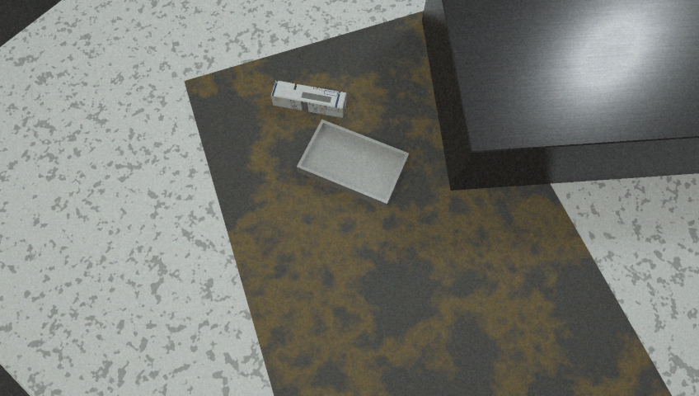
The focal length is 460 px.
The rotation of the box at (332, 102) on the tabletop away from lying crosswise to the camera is 12°.
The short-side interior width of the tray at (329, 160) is 0.040 meters.
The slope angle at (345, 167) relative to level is 0°.
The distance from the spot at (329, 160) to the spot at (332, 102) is 0.046 meters.
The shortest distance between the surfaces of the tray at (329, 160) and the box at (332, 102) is 0.010 meters.
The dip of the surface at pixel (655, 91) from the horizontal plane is 0°.
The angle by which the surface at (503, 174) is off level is 90°.
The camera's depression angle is 68°.
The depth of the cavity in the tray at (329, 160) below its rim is 0.008 meters.
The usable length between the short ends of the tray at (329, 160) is 0.069 meters.
